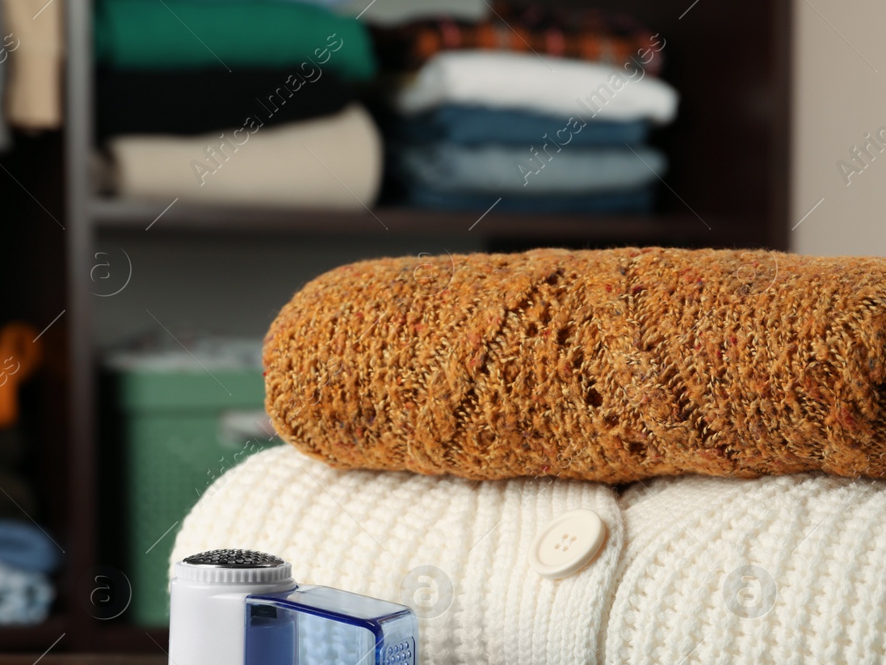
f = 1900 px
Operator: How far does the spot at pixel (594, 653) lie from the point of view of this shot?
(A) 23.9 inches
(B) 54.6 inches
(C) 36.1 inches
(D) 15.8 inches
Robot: A
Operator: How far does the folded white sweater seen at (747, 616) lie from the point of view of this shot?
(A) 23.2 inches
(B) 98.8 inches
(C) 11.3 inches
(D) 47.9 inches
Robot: A
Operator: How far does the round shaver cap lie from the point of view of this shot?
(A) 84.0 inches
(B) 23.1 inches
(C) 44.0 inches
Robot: B
